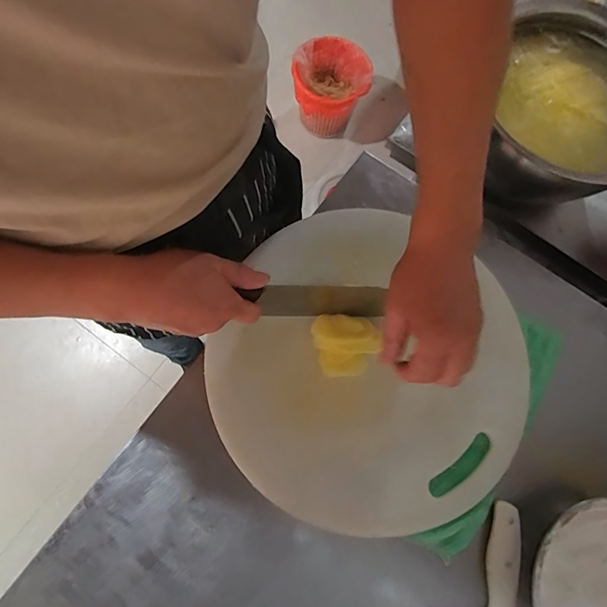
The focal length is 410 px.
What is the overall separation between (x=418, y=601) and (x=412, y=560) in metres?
0.038

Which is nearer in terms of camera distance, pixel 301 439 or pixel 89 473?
pixel 301 439

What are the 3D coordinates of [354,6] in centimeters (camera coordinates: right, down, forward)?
(22.8, -132.5, 183.3)

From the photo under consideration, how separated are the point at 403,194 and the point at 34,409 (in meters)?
1.268

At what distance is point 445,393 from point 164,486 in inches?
12.91

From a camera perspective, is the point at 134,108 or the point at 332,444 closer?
the point at 134,108

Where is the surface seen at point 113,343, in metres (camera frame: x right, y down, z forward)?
(-0.625, 0.131, 1.347)

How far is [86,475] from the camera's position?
1175 mm

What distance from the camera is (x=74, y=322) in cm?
135.9

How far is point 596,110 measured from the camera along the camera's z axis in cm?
56.6

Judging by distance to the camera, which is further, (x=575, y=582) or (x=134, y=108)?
(x=575, y=582)

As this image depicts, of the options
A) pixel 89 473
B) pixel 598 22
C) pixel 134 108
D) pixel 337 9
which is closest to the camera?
pixel 134 108

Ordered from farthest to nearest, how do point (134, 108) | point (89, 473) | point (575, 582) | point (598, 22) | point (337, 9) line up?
point (337, 9) → point (89, 473) → point (598, 22) → point (575, 582) → point (134, 108)

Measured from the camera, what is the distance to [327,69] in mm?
1478

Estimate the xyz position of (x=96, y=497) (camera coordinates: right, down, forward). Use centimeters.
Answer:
(-22.3, 20.8, 44.1)

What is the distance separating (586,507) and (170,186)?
49.8 cm

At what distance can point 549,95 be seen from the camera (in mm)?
576

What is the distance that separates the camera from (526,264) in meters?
0.541

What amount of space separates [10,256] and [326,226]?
33.9 cm

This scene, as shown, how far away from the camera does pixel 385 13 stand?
5.870 ft

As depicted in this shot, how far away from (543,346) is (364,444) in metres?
0.258

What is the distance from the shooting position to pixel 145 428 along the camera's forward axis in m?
0.466

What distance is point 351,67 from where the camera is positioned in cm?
144.5
